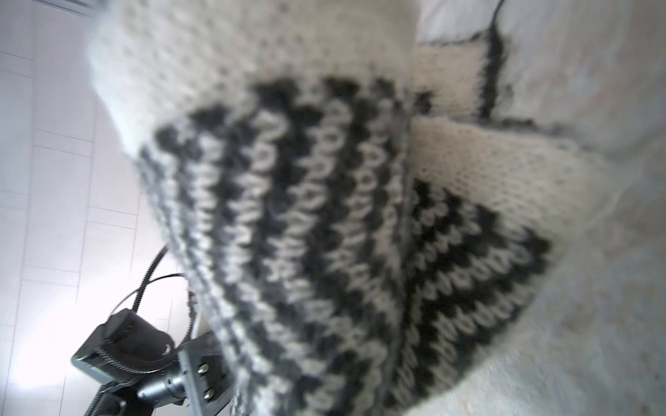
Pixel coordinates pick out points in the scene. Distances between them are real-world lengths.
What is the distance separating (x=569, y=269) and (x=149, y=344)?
0.409 m

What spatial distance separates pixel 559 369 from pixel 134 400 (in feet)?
1.395

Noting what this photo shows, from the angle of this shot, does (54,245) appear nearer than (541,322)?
No

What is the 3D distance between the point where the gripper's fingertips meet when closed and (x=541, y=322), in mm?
156

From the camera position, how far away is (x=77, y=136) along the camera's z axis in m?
0.677

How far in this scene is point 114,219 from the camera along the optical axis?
717 millimetres

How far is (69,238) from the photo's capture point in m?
0.694

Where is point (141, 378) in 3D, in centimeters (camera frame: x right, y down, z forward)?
(-22.6, 18.8, 28.3)

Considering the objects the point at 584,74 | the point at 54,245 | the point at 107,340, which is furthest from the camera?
the point at 54,245

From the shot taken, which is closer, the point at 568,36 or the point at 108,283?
the point at 568,36

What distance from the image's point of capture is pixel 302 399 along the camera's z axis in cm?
5.4

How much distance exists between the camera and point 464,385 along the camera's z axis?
201 mm

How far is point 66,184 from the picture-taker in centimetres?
68.2

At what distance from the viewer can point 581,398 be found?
0.130 m

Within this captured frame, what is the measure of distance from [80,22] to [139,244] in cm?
60.6

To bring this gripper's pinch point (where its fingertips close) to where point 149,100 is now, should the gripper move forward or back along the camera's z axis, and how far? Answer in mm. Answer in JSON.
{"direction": "back", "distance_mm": 51}

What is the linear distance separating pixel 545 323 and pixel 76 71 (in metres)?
1.091

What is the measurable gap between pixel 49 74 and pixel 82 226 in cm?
40.4

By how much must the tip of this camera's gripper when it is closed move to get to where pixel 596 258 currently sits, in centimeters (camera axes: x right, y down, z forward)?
(15.5, -2.6, 3.9)

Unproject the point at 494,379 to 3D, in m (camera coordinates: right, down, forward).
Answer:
(0.129, 0.119, 0.178)

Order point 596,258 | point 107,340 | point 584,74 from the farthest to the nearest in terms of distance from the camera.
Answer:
point 107,340 → point 584,74 → point 596,258

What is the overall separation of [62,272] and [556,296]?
109.4cm

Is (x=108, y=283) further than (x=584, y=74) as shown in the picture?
Yes

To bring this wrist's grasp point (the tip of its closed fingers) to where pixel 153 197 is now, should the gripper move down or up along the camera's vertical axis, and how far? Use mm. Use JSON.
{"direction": "up", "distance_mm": 54}

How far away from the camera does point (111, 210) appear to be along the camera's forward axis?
2.341 ft

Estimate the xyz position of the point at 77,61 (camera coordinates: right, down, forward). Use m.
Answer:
(-0.708, -0.402, 0.661)

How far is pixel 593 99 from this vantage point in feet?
0.484
